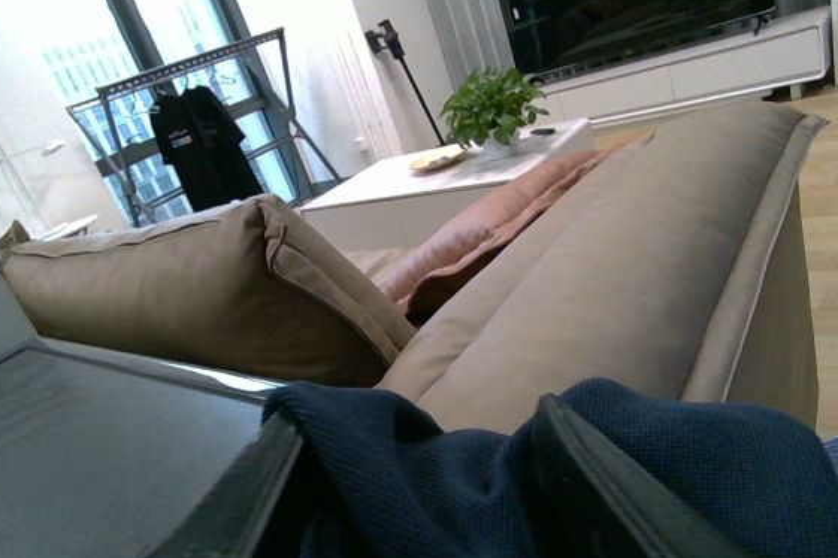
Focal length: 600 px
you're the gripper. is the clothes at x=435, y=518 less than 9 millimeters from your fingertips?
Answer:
No.
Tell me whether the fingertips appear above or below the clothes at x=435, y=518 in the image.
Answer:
Above.
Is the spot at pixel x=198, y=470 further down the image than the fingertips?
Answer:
Yes.
